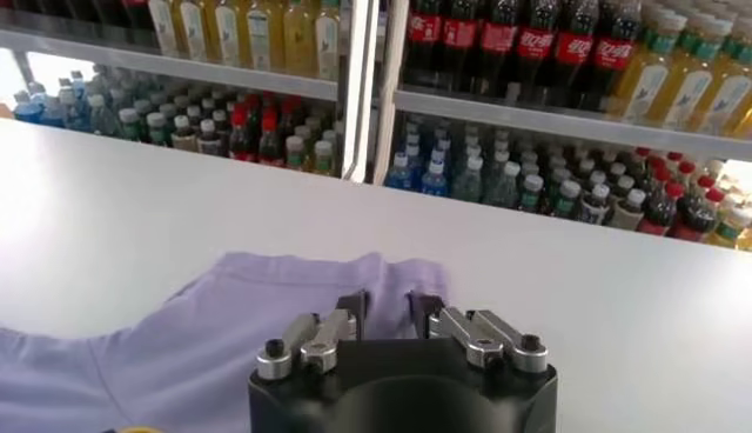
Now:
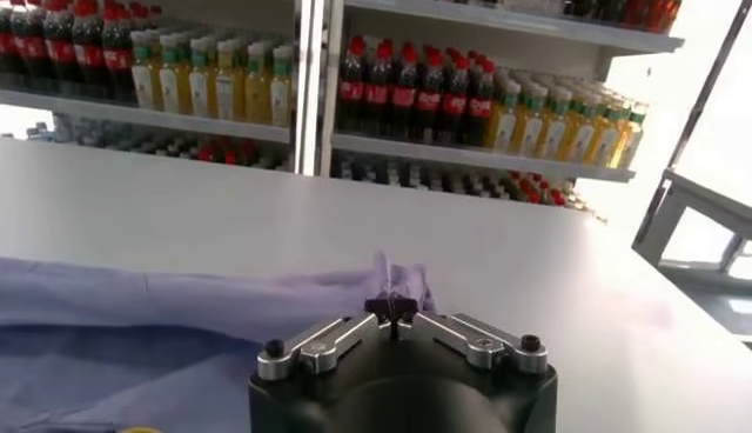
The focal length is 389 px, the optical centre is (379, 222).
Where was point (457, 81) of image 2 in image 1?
[582, 14]
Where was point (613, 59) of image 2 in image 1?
out of view
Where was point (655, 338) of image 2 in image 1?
out of view
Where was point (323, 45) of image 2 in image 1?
out of view
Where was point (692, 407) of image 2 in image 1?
out of view
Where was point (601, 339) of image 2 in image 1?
out of view
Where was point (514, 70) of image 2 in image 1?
out of view
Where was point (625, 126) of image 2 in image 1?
out of view
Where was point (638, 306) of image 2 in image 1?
out of view
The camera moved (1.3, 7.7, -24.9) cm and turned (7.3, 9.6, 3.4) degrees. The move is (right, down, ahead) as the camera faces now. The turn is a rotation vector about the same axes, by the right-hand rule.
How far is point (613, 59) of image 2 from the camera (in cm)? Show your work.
Match in image 1: out of view, so can't triangulate
Depth ~ 127.1 cm
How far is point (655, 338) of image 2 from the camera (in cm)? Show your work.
Match in image 1: out of view, so can't triangulate
Depth ~ 33.1 cm
